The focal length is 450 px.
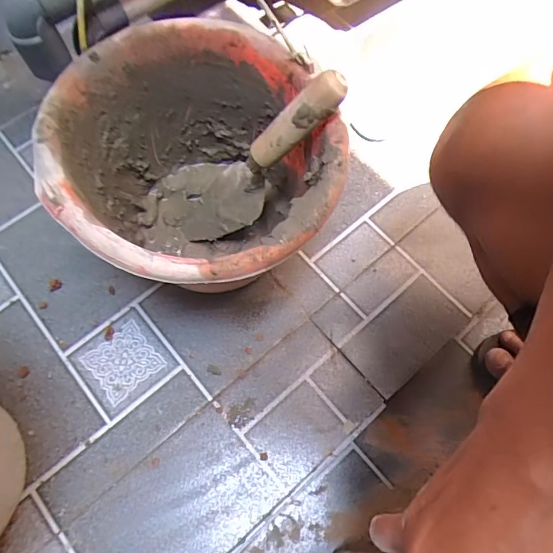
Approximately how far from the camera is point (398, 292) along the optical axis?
22.17 inches

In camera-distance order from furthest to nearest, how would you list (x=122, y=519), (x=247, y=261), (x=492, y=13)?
(x=492, y=13) > (x=122, y=519) > (x=247, y=261)

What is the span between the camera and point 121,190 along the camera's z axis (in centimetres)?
53.1

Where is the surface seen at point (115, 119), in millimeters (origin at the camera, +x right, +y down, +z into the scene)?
(-179, -174, 500)

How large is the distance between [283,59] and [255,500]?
1.502 feet

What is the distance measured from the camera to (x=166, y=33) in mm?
474

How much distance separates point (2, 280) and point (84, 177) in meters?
0.217

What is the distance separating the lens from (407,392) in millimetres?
589

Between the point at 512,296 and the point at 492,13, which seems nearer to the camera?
the point at 512,296

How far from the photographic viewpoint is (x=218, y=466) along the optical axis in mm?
485

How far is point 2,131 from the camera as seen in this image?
0.654 meters

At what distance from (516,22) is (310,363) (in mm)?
903

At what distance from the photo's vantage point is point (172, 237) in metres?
0.574

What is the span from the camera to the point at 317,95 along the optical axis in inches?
15.49

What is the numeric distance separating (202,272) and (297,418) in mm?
231

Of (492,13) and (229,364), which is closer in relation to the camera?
(229,364)

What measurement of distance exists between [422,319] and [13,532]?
0.506 m

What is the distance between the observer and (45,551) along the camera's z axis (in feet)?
1.487

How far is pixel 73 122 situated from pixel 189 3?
343 millimetres

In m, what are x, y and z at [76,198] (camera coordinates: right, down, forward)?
(-0.172, -0.067, 0.385)

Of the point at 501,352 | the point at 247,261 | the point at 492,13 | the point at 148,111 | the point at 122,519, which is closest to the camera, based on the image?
the point at 247,261

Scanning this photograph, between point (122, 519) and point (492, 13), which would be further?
point (492, 13)

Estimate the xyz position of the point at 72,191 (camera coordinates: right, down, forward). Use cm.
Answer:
(-17.6, -7.4, 38.9)
